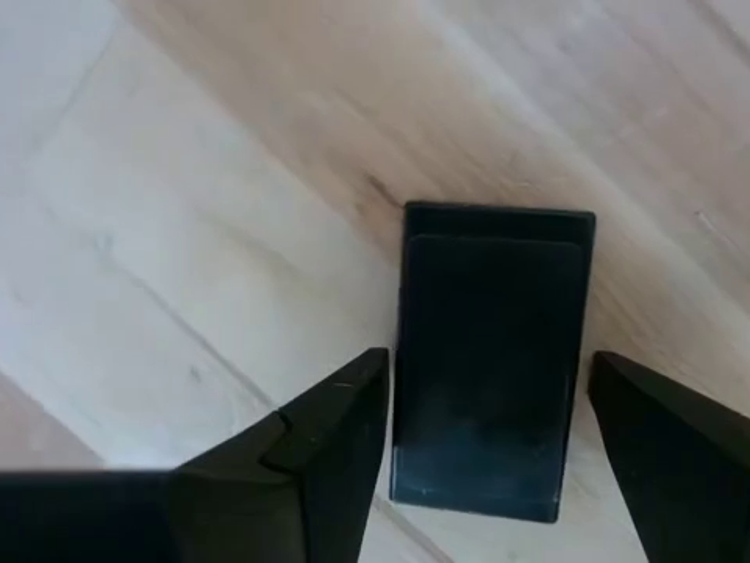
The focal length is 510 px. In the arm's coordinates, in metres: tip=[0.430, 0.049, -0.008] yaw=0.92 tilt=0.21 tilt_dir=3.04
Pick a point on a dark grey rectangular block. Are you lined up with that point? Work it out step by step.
Dark grey rectangular block: at (489, 368)
Where the gripper would land: (493, 369)
Gap right in the image: about 0.000 m
Gap up in the image: about 0.002 m
Image right, in the arm's axes = (cos(yaw), sin(yaw)) = (cos(0.92), sin(0.92)) = (0.606, 0.796)
Image up, in the arm's axes = (-sin(yaw), cos(yaw)) = (-0.796, 0.606)
Move = gap right * image right + gap up * image up = 0.000 * (0.606, 0.796) + 0.002 * (-0.796, 0.606) = (-0.002, 0.001) m
New position = tip + move = (0.430, 0.049) + (-0.002, 0.001) = (0.428, 0.050) m
Length of the move = sqrt((-0.002)^2 + 0.001^2) = 0.002 m
Lined up (within 0.02 m)? 0.002 < 0.02, so yes
